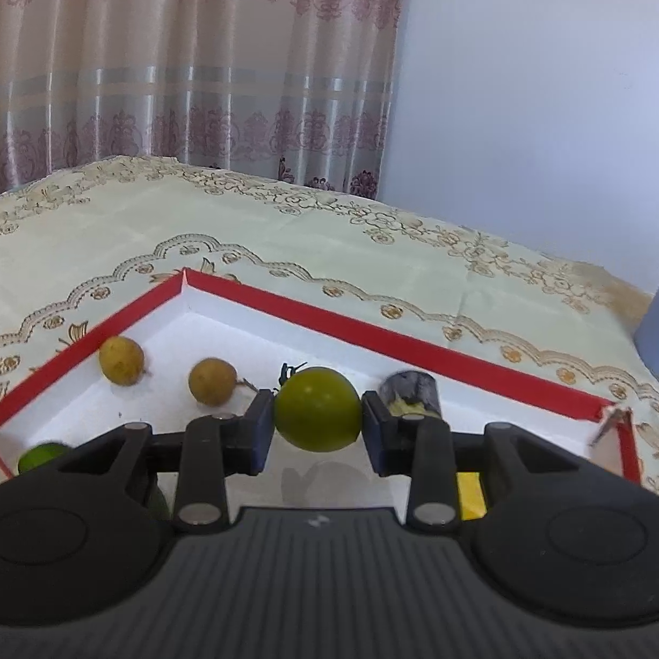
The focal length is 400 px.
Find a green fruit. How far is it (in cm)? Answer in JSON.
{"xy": [318, 410], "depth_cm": 13.1}
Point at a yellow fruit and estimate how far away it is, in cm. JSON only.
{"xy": [121, 357], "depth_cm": 20.9}
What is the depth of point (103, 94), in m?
0.734
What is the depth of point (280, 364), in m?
0.254
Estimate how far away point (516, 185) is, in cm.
97.8
